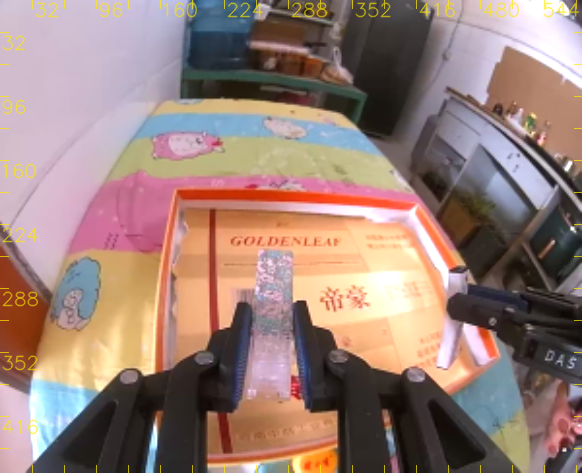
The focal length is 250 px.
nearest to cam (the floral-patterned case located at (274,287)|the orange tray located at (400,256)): the floral-patterned case
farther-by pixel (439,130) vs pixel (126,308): 110.5 cm
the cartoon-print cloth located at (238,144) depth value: 38.1 cm
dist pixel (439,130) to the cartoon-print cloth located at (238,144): 144.0 cm
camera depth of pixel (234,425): 12.7 cm
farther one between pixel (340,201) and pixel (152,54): pixel (152,54)
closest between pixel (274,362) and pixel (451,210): pixel (274,362)
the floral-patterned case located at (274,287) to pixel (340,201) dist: 18.1 cm
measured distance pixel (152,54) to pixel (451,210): 149.8 cm
